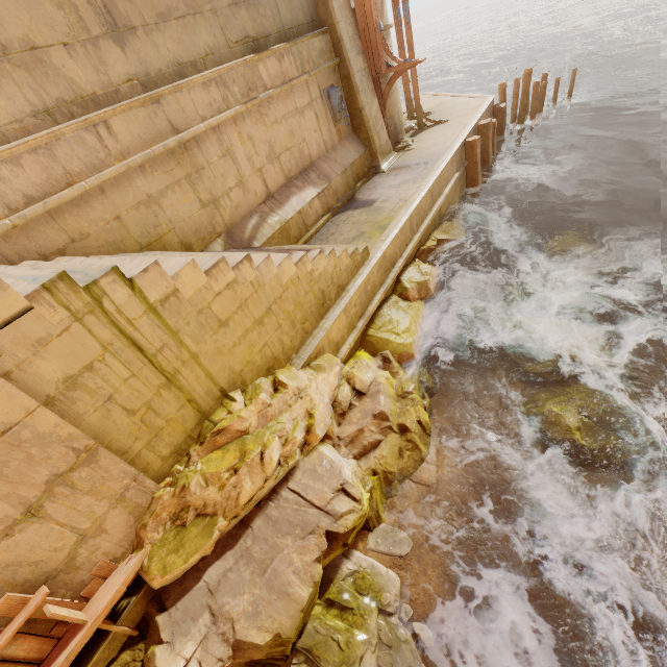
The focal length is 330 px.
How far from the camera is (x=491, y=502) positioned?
4.59 m

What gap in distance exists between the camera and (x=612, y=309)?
662 cm

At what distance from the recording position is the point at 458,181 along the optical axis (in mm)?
10906

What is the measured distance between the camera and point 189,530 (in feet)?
12.3

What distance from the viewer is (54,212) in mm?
4727

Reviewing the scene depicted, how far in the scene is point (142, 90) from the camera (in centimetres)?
561

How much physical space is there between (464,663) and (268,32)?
11.5 m

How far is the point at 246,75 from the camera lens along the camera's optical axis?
7.02 m

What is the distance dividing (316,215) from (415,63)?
5.40 meters

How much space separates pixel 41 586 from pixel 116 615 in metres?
0.89

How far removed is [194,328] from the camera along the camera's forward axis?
3852 millimetres

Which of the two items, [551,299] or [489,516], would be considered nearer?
[489,516]

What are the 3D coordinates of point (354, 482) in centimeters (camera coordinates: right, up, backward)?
(30, -210, -472)

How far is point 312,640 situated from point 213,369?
3.26m

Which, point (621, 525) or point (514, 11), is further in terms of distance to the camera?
point (514, 11)

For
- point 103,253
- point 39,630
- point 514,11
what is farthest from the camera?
point 514,11

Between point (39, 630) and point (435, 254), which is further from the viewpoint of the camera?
point (435, 254)

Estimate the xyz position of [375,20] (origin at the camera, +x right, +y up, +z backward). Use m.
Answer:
(1.18, 8.75, -9.32)

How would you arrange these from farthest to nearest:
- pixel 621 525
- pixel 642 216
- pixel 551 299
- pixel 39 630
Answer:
pixel 642 216 > pixel 551 299 > pixel 621 525 > pixel 39 630

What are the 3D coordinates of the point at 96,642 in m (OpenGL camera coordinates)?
(-2.31, -3.01, -3.25)

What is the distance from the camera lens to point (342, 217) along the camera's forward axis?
908 cm

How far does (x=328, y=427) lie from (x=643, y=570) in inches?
160

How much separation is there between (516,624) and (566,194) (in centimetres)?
1212
